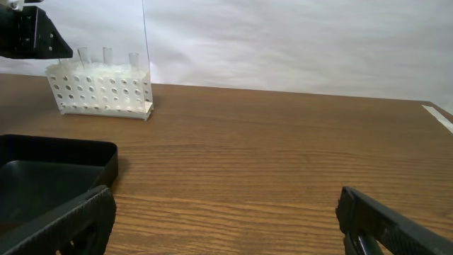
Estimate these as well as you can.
Let me know the depth of the black rectangular plastic tray. No need to be exact.
332 mm
With the gripper opened to 40 mm, will the white perforated rack at (102,89) fit between the fingers? Reply YES or NO.
NO
camera to the white perforated rack at (102,89) distance pls
No need to be exact.
433 mm
How big is the white perforated rack at (102,89) along its longest side? No need to be exact.
185 mm
The test tube at (107,49) — depth? No need to be exact.
566 mm
Tell me the distance between the white perforated rack at (102,89) and the black rectangular plastic tray at (52,167). No need to be exact.
166 mm
